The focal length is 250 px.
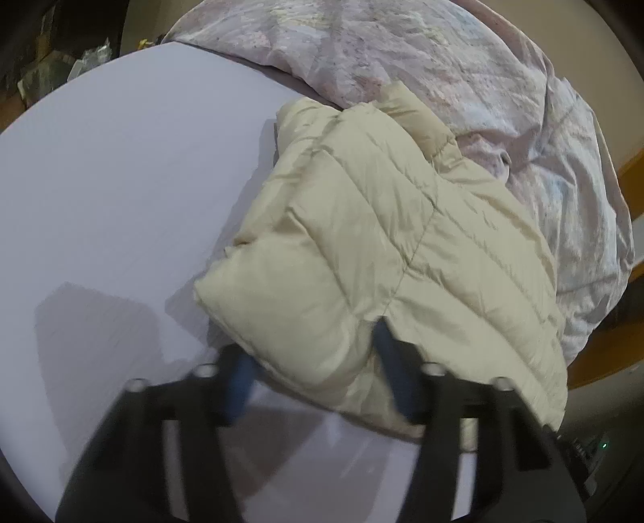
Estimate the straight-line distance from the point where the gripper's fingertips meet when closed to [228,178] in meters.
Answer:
0.119

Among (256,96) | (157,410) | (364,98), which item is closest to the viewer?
(157,410)

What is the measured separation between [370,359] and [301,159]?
0.112m

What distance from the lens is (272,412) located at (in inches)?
4.41

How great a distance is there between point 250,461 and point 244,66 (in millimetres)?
402

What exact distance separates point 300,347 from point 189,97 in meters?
0.245

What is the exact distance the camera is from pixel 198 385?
66 mm

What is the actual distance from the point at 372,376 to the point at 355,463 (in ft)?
0.225

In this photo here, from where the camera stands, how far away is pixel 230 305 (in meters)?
0.088

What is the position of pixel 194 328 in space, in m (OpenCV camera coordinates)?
(-0.065, 0.034, 0.113)

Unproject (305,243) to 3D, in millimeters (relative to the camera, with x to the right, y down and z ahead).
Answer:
(-7, -8, 104)

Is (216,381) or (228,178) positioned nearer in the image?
(216,381)

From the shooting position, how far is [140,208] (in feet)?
0.397

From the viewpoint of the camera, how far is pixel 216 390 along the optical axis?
6.7cm

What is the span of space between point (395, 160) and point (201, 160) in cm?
13.8

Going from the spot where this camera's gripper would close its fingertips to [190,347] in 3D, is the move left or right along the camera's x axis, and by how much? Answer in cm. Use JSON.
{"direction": "left", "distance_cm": 6.6}

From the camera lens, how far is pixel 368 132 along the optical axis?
14.6 cm

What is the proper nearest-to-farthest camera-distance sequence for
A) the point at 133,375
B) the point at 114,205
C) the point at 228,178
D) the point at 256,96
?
the point at 133,375
the point at 114,205
the point at 228,178
the point at 256,96

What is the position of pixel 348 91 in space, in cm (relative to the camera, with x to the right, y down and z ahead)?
(3.4, -20.9, 24.9)

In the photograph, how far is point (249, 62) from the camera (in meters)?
0.250

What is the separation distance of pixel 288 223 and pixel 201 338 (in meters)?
0.074

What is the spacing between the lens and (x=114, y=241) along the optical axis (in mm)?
106

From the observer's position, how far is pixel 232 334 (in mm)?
91

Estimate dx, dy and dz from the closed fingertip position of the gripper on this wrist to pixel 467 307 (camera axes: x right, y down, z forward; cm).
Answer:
(9.2, -0.7, 0.5)

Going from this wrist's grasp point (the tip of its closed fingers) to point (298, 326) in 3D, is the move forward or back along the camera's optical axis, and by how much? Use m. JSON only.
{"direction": "back", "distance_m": 0.037}

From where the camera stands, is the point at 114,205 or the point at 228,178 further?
the point at 228,178

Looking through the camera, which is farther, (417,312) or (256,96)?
(256,96)
